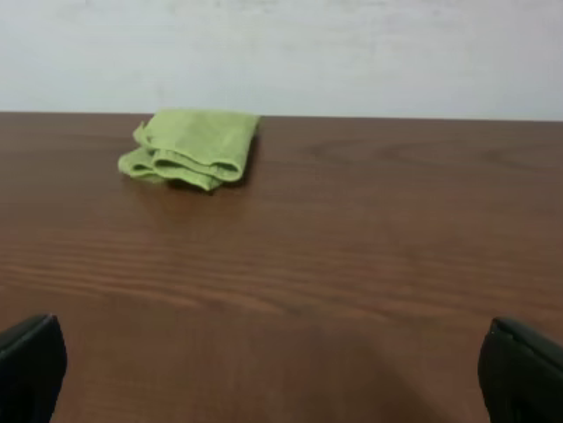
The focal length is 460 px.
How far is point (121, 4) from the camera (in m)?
0.619
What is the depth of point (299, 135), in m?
0.577
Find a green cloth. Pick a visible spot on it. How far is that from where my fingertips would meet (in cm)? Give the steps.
Where the fingertips would meet: at (263, 341), depth ≈ 9.5 cm
Green cloth: at (195, 142), depth ≈ 48.2 cm
Ahead = object depth − fingertip depth = 48.2 − 9.5 = 38.7 cm
Right of the fingertips ≈ -7.6 cm
Down from the fingertips ≈ -7.4 cm
Straight-line distance = √(ahead² + right² + down²) = √(38.7² + (-7.6)² + (-7.4)²) = 40.1 cm
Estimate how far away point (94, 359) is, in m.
0.298
